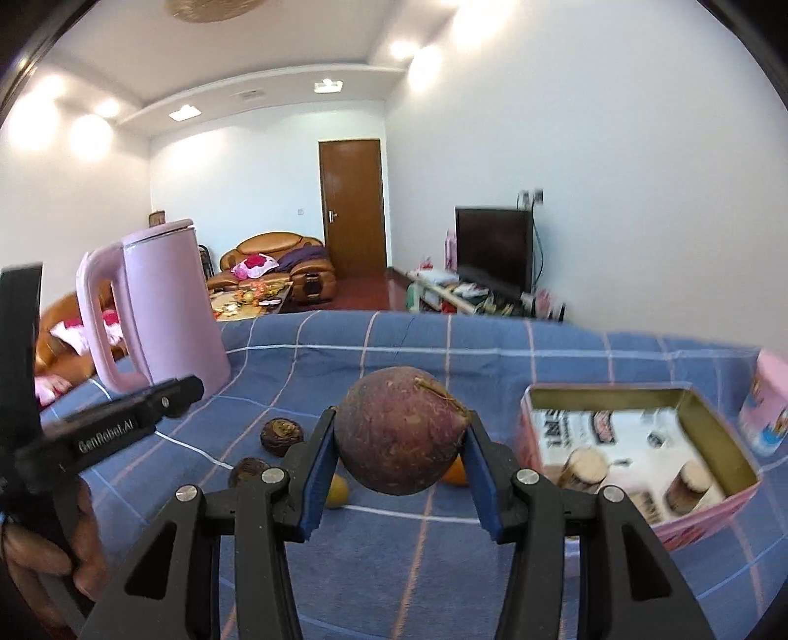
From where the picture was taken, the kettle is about 9.3 inches away.
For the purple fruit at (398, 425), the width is 1.7 inches.
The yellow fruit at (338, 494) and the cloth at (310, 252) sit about 138.3 inches from each other.
